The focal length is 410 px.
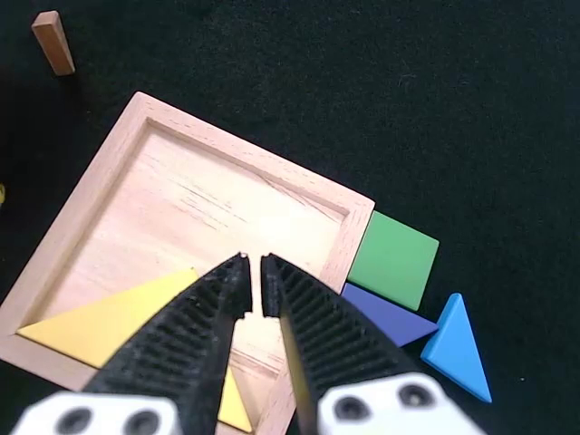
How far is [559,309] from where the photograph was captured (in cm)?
20.3

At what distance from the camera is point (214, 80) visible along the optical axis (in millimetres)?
203

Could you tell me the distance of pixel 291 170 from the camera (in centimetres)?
19.0

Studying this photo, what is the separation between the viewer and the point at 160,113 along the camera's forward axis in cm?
19.0

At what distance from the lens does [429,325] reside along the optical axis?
0.182m

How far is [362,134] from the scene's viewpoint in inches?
8.23

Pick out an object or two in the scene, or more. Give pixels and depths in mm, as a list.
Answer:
- yellow triangle [136,312]: 165 mm
- green square [395,257]: 187 mm
- square wooden tray [254,161]: 190 mm
- light blue triangle [457,349]: 181 mm
- small brown wooden block [53,41]: 171 mm

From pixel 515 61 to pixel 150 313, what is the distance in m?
0.237

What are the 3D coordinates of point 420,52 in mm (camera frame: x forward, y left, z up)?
(228, -75, 88)

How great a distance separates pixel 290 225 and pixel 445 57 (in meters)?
0.133

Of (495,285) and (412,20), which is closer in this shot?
(495,285)

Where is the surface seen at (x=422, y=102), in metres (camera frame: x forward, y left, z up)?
(0.220, -0.073, 0.058)

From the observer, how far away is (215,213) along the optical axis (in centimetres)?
18.5

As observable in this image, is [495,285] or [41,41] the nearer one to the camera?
[41,41]

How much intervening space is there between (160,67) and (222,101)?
1.32 inches

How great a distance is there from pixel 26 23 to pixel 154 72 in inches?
2.50

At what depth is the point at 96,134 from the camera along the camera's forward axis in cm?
18.6
